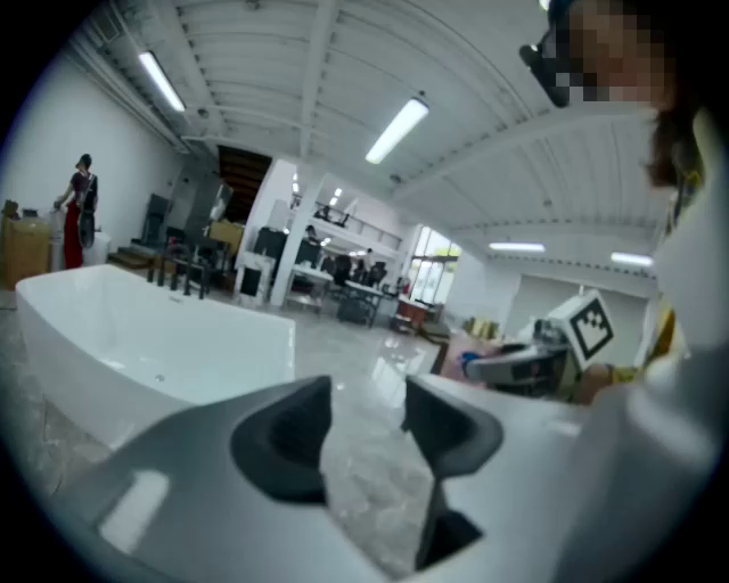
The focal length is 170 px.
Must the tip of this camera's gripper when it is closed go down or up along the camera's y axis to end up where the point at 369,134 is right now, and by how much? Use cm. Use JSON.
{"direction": "up", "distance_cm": 225.2}

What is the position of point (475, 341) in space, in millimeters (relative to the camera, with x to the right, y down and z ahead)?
(139, 62, 191)

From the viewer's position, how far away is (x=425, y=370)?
2.231 meters

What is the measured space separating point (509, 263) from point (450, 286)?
7.314 feet

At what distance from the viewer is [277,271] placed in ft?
10.263

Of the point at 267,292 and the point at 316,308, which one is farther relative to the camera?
the point at 316,308

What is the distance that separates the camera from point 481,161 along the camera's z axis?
1676mm

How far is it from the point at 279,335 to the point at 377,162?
2462 mm

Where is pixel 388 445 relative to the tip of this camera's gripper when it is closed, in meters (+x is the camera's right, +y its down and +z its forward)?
(0.144, 0.936, 0.766)

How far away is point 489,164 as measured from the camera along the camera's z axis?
1661mm

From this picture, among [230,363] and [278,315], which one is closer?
[230,363]

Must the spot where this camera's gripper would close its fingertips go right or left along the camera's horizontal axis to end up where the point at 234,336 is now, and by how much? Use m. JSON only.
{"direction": "left", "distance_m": 0.745}

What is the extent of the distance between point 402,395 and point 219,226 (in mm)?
3707

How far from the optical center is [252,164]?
2689 millimetres

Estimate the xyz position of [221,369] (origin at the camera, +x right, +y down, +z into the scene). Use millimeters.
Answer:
(-766, 416, 711)

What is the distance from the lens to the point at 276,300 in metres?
2.885

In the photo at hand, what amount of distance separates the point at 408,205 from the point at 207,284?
406.3 cm

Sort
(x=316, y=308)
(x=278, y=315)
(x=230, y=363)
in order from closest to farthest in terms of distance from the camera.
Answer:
(x=230, y=363)
(x=278, y=315)
(x=316, y=308)

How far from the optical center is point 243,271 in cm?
223.1

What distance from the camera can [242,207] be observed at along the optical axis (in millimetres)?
3713

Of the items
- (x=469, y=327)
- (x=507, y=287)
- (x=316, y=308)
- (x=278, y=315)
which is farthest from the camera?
(x=507, y=287)

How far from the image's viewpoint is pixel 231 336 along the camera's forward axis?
808 mm

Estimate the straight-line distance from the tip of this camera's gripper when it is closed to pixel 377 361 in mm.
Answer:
2149

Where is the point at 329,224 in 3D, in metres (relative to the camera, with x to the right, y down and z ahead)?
(-1.778, -3.369, 8.193)

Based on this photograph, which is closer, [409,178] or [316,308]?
[409,178]

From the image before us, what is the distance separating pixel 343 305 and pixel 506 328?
4.634 meters

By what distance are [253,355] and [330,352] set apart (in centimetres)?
122.4
